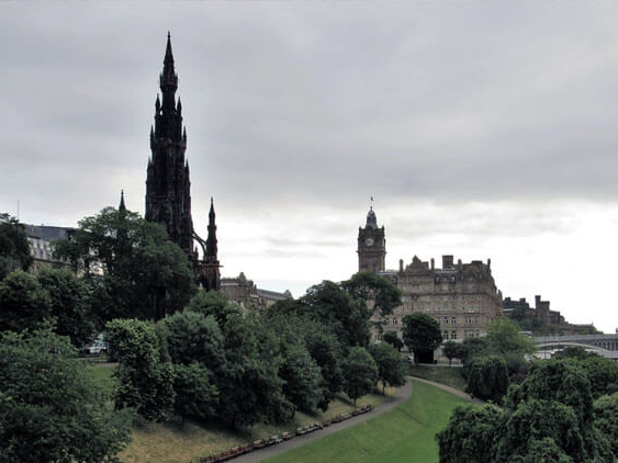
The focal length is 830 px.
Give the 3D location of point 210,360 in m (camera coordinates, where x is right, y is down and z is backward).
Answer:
(-8.05, 10.51, -67.48)

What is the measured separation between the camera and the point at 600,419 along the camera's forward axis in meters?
60.9

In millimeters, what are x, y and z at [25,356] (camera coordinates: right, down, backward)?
(-14750, 6490, -43193)

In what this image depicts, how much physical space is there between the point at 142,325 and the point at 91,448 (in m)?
19.1

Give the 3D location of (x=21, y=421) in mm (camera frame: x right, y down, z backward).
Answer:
(-14154, 9374, -40816)

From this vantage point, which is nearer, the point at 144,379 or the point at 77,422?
the point at 77,422

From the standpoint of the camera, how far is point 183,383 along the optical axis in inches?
2502

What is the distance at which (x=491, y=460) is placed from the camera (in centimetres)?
4742

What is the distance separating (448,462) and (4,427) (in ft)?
84.8

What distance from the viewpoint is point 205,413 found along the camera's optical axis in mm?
65538

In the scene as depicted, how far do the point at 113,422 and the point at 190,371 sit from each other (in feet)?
63.7

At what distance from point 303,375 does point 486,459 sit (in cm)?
3255

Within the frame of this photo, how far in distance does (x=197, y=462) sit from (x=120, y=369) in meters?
8.68

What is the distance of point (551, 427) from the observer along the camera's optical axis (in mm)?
43753

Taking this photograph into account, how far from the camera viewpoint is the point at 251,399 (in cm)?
6771

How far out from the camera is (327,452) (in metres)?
71.5

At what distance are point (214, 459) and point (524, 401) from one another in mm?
22980

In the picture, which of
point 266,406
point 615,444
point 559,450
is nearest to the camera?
point 559,450

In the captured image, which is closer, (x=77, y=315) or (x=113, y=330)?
(x=113, y=330)

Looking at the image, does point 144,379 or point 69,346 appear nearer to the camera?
point 69,346

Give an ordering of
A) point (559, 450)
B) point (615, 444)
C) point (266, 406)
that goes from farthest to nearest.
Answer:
point (266, 406)
point (615, 444)
point (559, 450)

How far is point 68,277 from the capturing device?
73.5 meters

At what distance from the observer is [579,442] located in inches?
1732
